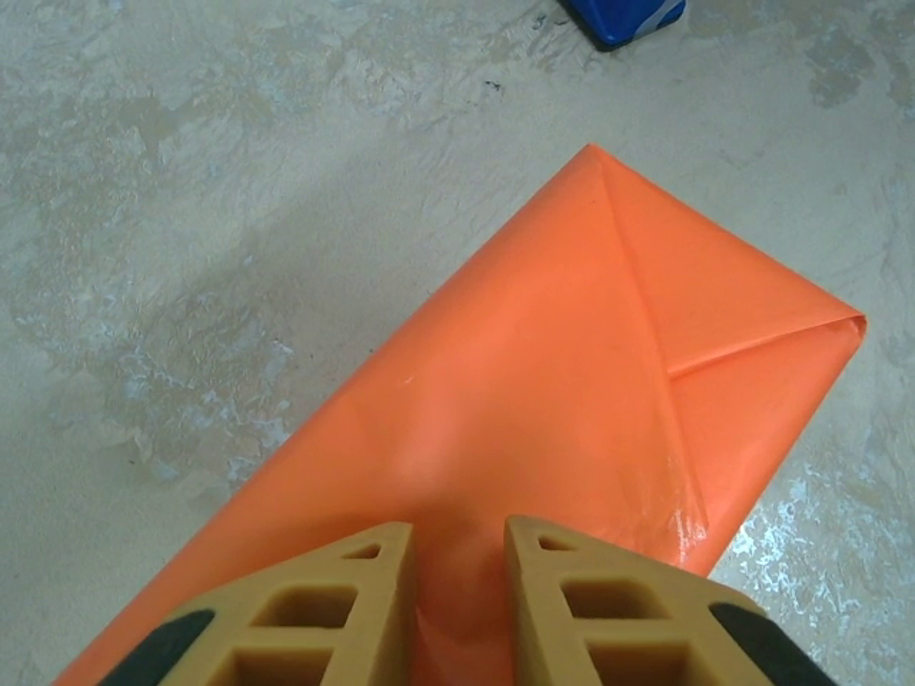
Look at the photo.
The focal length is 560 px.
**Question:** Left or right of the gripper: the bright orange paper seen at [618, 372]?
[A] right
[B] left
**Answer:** [A]

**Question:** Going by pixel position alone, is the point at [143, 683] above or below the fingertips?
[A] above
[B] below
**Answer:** [B]

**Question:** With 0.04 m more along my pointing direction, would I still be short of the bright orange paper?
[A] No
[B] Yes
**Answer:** [A]

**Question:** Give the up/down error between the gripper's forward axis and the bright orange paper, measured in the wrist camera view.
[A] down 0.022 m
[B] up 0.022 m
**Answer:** [B]

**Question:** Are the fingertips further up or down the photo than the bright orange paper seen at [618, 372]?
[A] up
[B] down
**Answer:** [B]

